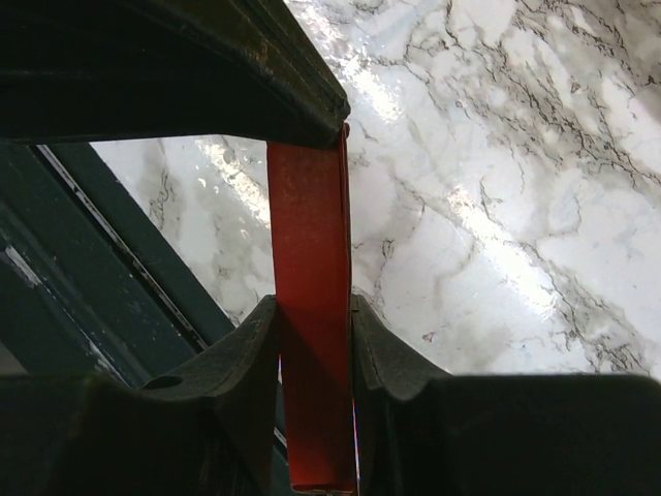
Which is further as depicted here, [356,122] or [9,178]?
[9,178]

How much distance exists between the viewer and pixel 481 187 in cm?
26.2

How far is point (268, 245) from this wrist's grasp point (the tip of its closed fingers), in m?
0.142

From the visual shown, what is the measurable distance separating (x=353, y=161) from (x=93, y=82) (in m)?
0.200

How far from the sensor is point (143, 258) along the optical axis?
29.8 cm

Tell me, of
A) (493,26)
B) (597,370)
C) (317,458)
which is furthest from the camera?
(597,370)

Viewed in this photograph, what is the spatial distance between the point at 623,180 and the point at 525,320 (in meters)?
0.108

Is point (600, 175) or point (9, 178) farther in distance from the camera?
point (9, 178)

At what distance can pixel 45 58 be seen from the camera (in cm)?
7.0

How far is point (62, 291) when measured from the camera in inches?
12.02

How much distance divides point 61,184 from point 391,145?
24.0 cm

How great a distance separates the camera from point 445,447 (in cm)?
3.2

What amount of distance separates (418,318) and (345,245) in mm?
171

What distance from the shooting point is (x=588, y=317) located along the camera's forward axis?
268 mm

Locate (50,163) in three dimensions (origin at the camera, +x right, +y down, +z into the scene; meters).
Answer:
(-0.207, -0.063, 0.293)

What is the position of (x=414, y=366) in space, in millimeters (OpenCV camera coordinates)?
(16, 23, 82)

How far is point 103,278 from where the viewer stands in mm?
302

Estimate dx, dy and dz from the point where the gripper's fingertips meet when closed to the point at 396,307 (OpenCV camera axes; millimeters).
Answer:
(49, 20, 132)

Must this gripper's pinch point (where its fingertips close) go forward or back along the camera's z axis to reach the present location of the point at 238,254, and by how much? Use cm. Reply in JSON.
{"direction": "forward", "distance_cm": 13.8}

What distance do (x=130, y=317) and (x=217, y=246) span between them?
9.1 cm

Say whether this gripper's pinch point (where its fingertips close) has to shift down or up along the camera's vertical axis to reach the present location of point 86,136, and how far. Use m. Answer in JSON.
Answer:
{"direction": "up", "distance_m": 0.045}

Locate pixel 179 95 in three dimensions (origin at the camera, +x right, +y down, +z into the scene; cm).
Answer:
(-3.2, -3.2, 8.4)

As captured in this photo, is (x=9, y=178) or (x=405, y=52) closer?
(x=405, y=52)

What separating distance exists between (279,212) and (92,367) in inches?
10.70

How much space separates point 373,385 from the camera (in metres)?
0.070

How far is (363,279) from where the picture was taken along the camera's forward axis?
0.919 feet

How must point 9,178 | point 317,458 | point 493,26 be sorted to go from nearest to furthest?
point 317,458 → point 493,26 → point 9,178
